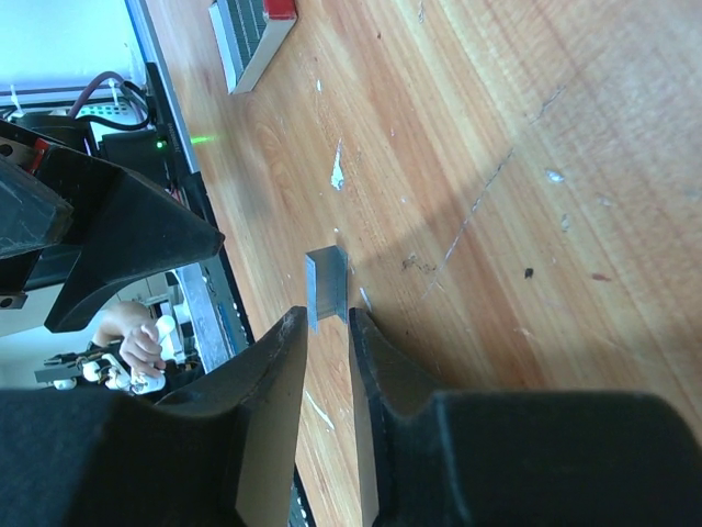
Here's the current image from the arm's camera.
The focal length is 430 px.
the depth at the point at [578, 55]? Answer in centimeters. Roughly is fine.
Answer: Depth: 6 cm.
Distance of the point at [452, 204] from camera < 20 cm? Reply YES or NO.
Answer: YES
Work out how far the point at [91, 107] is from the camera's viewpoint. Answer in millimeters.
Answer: About 657 mm from the camera.
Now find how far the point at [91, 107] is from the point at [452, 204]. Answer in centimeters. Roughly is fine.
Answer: roughly 74 cm
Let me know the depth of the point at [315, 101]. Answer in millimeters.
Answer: It's 141 mm away.
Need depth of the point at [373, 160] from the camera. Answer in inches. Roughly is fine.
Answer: 5 in or so.
